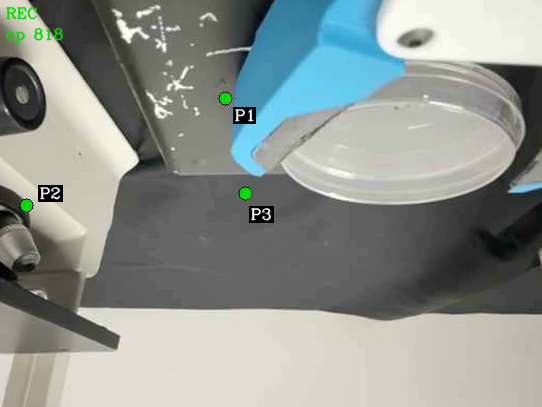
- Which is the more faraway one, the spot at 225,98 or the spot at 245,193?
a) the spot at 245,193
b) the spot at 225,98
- a
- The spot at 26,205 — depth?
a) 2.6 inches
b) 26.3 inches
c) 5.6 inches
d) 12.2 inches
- d
